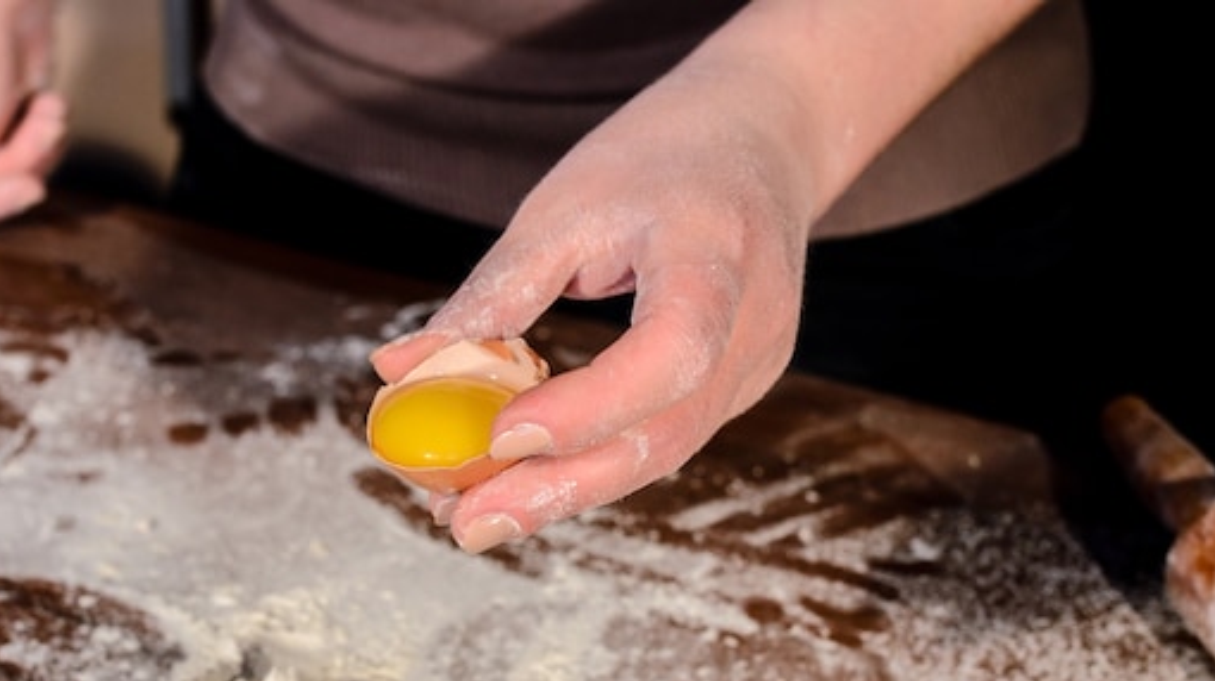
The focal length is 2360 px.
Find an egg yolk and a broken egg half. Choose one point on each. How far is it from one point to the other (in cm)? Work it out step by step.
Egg yolk: at (437, 422), depth: about 58.1 cm
Broken egg half: at (451, 413), depth: about 58.1 cm
Gap across the image: about 0.4 cm
Depth gap = 58.1 - 58.1 = 0.0 cm
Straight-line distance = sqrt(gap across the image^2 + depth gap^2) = sqrt(0.4^2 + 0.0^2) = 0.4 cm
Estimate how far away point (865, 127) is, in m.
0.669
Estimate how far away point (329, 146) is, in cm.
83.2
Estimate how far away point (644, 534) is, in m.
0.706
